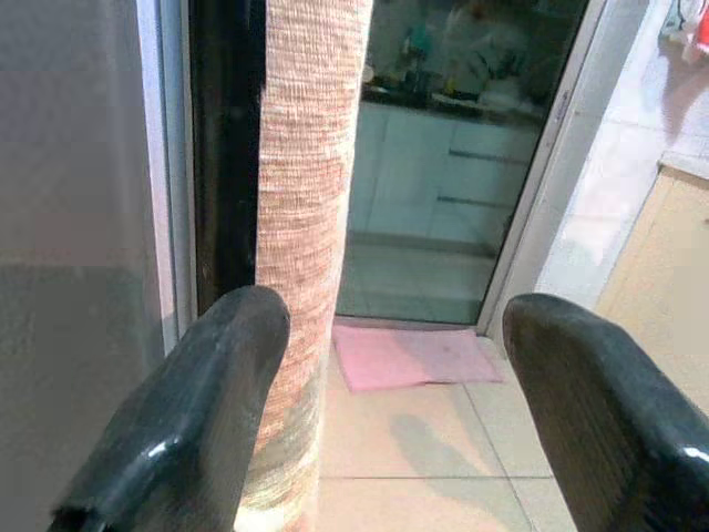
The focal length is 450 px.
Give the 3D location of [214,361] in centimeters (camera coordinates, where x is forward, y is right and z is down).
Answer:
(6.6, -2.1, 1.3)

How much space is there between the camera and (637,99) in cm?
111.0

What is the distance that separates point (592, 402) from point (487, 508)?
1.104m

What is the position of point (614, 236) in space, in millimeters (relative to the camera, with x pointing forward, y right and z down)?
(1282, 738, -98)

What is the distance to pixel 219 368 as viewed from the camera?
0.216 feet

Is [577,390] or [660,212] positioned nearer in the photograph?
[577,390]

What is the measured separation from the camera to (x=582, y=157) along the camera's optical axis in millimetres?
1181

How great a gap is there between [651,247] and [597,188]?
0.214 meters

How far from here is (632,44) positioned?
1053mm

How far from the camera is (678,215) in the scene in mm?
1137

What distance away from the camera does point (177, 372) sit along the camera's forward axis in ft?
0.208

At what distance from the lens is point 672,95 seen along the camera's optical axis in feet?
3.638

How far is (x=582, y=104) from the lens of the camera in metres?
1.182

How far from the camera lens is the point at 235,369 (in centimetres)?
7.0

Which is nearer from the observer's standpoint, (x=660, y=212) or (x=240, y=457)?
(x=240, y=457)

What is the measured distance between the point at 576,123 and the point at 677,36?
27.0cm

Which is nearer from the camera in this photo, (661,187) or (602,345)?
(602,345)

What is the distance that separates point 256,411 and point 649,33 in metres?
1.331

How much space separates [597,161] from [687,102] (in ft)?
0.803

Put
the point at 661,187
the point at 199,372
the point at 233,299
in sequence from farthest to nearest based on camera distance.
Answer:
the point at 661,187, the point at 233,299, the point at 199,372

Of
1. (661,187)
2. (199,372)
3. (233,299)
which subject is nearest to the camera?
(199,372)

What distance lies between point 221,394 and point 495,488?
1.155 meters

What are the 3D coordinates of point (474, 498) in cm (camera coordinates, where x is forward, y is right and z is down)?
(102.4, 26.9, 51.7)
